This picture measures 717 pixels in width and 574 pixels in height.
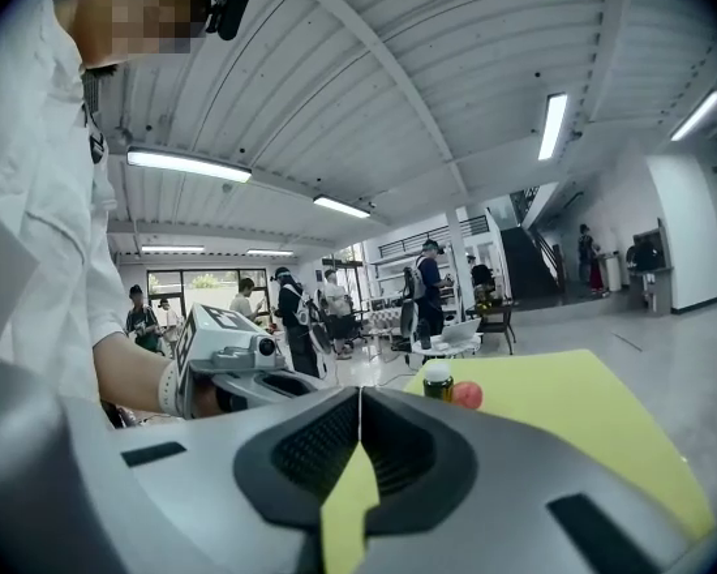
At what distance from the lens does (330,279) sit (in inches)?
143.57

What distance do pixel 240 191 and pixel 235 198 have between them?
0.243m

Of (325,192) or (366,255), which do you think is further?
(366,255)

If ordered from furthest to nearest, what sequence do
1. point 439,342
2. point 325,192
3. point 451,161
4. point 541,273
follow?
1. point 541,273
2. point 325,192
3. point 451,161
4. point 439,342

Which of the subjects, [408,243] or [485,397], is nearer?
[485,397]

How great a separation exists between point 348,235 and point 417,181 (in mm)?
2265

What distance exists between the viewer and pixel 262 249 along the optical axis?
4.309m

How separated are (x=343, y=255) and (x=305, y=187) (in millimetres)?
2135

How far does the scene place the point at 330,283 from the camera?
3609mm

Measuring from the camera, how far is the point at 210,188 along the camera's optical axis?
2193 millimetres

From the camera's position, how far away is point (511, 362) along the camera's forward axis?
532mm

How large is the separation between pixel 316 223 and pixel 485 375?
4044mm

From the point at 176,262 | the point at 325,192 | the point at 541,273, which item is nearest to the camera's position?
the point at 325,192

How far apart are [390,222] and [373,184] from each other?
1.359 metres

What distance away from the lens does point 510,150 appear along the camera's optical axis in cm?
205.2

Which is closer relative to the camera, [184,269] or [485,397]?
[485,397]

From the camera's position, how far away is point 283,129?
161.0 cm

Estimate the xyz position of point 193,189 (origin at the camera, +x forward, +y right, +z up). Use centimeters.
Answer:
(209.0, -227.8, 135.2)

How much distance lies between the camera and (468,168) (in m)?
2.588

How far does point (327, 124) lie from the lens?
1662mm

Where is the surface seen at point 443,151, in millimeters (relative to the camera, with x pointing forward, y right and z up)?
(2105, 1081, 1720)

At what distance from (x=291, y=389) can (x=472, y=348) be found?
1190 mm

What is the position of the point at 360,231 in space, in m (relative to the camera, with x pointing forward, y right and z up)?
(4.519, 0.045, 1.303)
